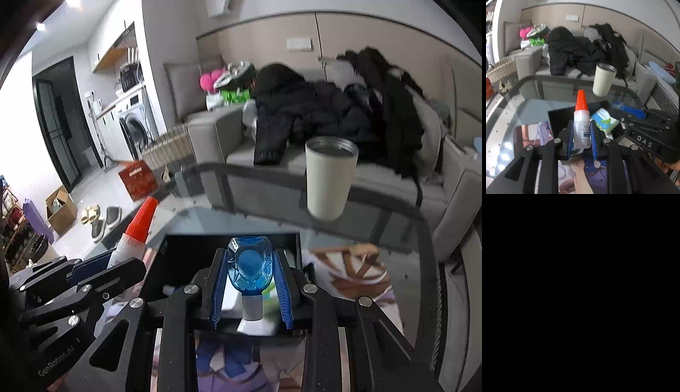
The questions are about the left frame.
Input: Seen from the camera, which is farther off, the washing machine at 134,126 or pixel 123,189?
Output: I'd go with pixel 123,189.
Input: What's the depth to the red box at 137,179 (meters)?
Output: Close to 1.244 m.
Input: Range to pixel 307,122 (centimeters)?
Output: About 70.0 cm.
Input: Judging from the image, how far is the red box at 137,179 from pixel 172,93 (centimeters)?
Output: The distance is about 71.5 cm.
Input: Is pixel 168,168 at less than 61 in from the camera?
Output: Yes.
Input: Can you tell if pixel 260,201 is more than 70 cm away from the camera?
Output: No.
